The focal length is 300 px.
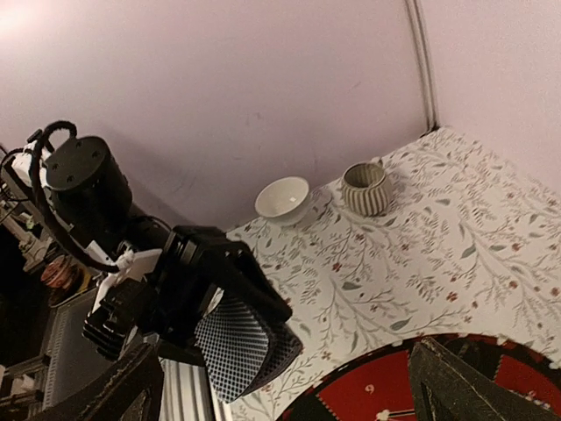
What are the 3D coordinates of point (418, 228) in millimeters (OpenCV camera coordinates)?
(249, 35, 507)

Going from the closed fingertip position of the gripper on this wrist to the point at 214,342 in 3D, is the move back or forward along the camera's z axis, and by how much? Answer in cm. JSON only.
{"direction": "forward", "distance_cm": 10.8}

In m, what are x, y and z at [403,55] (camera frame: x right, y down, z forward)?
(0.299, -0.377, 0.630)

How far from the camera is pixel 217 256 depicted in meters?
0.197

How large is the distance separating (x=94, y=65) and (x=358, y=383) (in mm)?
732

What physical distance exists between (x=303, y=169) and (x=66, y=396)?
32.13 inches

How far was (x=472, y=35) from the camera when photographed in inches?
17.82

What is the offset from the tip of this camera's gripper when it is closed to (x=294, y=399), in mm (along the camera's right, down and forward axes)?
(17, 217, 272)

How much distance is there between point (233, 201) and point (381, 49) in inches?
20.42

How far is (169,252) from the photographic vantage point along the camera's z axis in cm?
20.5

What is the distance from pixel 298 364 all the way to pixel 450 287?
0.260 metres

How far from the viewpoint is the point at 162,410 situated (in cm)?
40.8

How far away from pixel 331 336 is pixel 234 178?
16.98 inches

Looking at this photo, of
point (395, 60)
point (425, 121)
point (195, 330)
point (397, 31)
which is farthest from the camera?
point (425, 121)

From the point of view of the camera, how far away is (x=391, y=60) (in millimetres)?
631

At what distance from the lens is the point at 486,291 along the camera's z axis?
0.368 m

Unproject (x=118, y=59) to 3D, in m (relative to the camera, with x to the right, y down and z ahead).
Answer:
(-0.329, -0.302, 0.489)

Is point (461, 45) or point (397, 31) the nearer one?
point (461, 45)

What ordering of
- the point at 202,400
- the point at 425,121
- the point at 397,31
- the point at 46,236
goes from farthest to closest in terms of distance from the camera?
the point at 46,236 > the point at 425,121 > the point at 397,31 > the point at 202,400

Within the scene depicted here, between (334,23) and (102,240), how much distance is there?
23.73 inches

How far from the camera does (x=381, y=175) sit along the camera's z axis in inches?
22.08

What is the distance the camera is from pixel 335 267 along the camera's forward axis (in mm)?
518

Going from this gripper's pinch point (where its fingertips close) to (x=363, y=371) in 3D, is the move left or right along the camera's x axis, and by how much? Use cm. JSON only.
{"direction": "right", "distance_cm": 11.1}

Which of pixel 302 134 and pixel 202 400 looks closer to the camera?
pixel 202 400

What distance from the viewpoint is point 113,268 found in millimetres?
158

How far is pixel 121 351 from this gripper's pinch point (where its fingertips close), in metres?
0.097

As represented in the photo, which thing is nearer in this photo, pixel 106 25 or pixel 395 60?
pixel 106 25
